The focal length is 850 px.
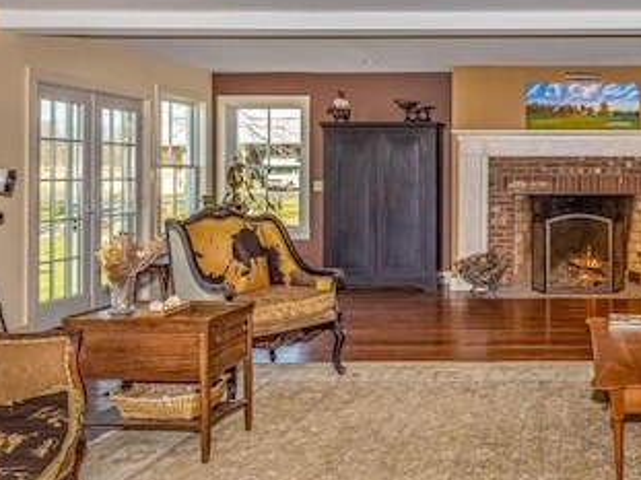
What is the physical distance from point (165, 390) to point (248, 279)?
56.6 inches

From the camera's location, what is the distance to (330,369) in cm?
531

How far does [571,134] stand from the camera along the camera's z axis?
29.7ft

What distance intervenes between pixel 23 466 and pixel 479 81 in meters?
7.75

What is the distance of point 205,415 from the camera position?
3.67 meters

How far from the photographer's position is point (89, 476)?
352cm

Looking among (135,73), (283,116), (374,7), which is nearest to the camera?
(374,7)

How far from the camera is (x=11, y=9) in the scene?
6816 millimetres

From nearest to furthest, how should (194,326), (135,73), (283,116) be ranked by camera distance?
(194,326) → (135,73) → (283,116)

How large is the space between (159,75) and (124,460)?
20.3 ft

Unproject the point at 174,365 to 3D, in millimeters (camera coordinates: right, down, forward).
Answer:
(-610, 538, 3735)

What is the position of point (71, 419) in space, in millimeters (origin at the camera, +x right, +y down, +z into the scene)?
(-755, 555, 2743)

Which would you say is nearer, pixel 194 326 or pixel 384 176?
pixel 194 326

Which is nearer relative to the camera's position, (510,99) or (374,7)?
(374,7)

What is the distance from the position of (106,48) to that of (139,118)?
2.85ft

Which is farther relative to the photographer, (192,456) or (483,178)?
(483,178)

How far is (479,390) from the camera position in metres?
4.64

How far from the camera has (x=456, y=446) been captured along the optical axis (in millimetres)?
3681

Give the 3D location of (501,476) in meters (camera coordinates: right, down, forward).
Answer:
(0.71, 0.94, 3.26)

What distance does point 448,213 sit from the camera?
9.75 meters

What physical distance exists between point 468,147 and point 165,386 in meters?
5.81

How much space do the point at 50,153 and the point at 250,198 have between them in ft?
9.38

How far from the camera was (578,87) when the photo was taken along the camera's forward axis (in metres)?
9.13
